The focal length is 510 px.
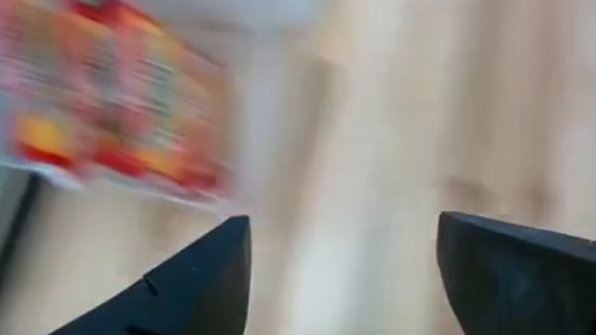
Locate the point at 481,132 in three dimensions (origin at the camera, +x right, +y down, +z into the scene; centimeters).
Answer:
(14.2, -2.8, 39.3)

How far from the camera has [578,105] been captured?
0.387 meters

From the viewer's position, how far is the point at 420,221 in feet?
1.245

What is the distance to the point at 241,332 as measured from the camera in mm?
95

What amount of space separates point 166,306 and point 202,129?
1.033 ft

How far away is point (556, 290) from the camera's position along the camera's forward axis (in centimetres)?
7.0

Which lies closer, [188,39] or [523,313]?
[523,313]

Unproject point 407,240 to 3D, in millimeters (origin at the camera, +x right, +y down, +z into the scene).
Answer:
(81, 53, 377)

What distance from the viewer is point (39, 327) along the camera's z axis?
40.1cm

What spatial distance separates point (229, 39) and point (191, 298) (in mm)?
412

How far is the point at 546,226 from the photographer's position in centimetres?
36.4

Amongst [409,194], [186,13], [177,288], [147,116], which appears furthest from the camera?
[186,13]

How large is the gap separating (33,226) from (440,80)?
0.362 meters

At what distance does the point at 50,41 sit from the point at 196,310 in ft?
1.112

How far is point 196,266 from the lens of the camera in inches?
3.09

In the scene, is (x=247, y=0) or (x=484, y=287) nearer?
(x=484, y=287)

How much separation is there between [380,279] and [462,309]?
11.19 inches

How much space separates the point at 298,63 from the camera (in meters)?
0.437

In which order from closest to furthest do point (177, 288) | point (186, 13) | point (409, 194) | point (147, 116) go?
point (177, 288) < point (147, 116) < point (409, 194) < point (186, 13)

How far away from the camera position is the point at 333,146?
0.409 m

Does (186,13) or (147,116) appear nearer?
(147,116)

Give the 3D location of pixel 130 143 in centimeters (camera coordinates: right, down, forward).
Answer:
(-10.6, -1.6, 32.0)

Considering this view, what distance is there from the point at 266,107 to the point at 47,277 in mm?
227
